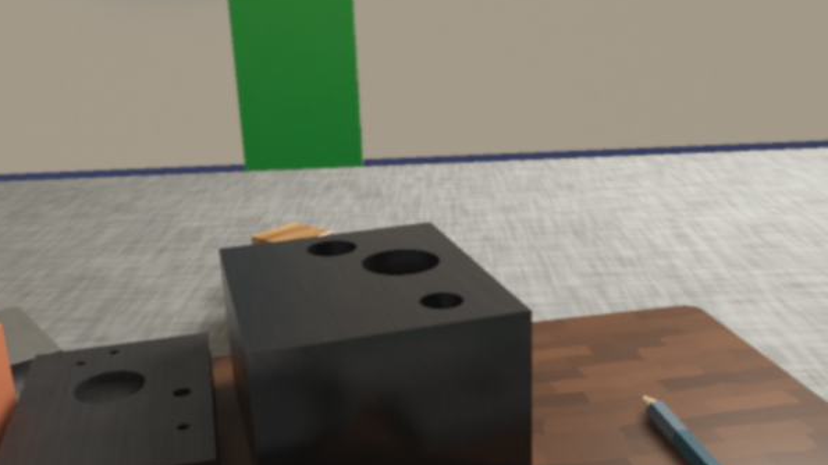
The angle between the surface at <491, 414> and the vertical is 0 degrees.
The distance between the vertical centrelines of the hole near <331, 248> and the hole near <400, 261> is 0.043 m.
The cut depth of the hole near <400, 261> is 0.012 m.
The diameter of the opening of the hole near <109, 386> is 0.033 m.
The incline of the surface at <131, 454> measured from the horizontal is 0 degrees.
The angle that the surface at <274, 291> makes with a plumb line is 90 degrees.
